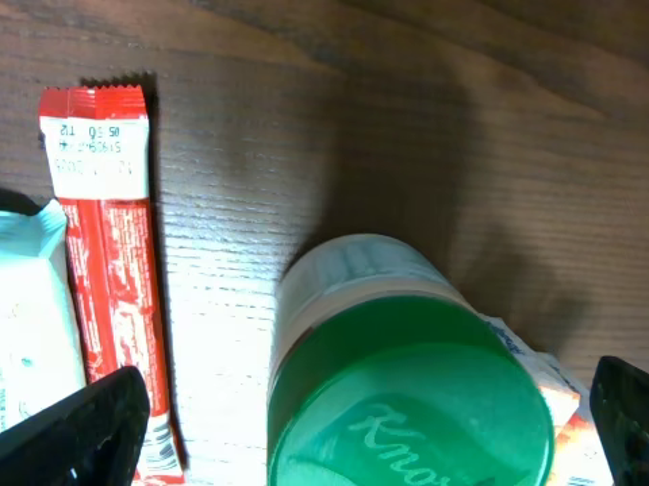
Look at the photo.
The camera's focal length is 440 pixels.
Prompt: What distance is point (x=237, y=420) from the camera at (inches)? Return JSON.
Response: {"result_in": 7.3}

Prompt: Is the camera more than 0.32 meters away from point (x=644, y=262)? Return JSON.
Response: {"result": false}

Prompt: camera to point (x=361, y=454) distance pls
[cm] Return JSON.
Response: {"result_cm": 8.7}

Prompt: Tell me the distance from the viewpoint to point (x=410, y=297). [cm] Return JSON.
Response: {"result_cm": 10.0}

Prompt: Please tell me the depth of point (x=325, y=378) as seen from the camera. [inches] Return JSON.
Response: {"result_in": 3.4}

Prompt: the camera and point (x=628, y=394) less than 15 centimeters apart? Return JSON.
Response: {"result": true}

